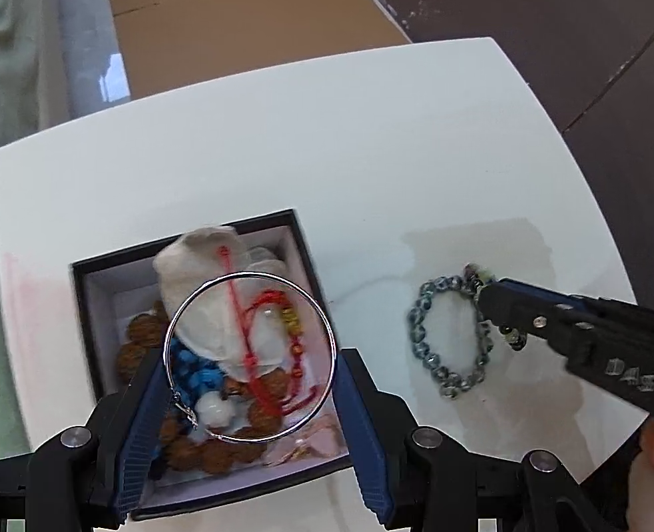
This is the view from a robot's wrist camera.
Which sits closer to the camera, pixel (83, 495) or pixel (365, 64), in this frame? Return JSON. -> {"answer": "pixel (83, 495)"}
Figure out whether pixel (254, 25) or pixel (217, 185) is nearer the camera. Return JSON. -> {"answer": "pixel (217, 185)"}
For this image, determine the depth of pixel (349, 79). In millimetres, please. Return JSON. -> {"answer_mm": 290}
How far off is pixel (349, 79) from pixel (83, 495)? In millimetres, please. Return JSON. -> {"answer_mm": 303}
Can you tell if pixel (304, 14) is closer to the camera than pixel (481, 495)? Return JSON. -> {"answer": false}
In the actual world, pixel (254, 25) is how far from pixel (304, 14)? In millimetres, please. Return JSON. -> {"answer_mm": 140}
